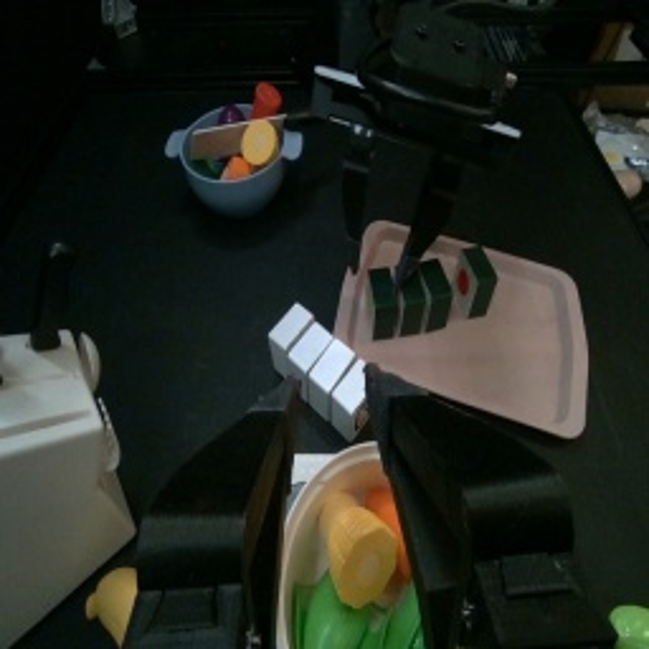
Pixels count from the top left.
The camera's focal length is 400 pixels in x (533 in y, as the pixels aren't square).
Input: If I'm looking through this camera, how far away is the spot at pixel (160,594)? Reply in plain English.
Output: The depth of the spot at pixel (160,594) is 6.9 cm.
